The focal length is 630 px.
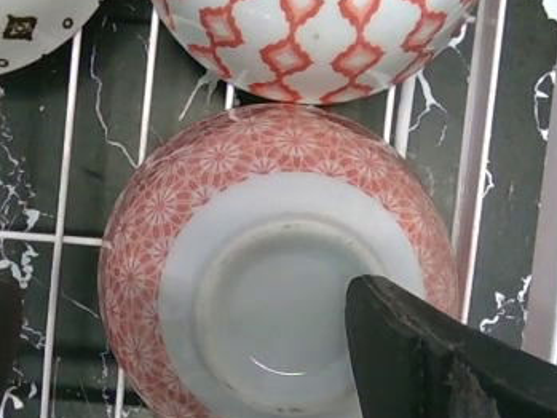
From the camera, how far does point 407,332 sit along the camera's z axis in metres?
0.111

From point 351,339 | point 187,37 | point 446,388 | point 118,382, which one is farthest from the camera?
point 118,382

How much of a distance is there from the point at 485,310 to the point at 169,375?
15.3cm

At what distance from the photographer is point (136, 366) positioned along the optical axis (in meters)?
0.164

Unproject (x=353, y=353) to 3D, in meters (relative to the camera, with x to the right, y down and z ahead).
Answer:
(0.017, 0.034, 0.149)

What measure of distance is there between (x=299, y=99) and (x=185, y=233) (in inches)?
2.80

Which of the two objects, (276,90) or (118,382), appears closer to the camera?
(276,90)

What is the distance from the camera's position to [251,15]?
0.170 m

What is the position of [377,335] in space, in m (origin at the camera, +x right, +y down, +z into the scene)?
(0.020, 0.025, 0.128)

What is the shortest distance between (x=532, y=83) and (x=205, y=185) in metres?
0.168

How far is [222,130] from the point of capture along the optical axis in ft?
0.540

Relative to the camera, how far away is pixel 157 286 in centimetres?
15.3

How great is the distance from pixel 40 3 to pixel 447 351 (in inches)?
5.85

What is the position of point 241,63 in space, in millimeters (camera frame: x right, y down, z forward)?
(-11, -43, 188)

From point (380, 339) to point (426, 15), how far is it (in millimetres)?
95

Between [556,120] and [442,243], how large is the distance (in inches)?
1.61

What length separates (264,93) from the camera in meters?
0.202

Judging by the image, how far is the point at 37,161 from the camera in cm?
24.5

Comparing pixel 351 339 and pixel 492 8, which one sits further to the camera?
pixel 492 8

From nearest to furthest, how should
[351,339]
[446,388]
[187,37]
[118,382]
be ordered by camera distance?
[446,388]
[351,339]
[187,37]
[118,382]

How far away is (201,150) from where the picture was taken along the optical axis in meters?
0.159

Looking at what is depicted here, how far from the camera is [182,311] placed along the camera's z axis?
15.1cm

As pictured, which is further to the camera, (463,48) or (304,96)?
(463,48)
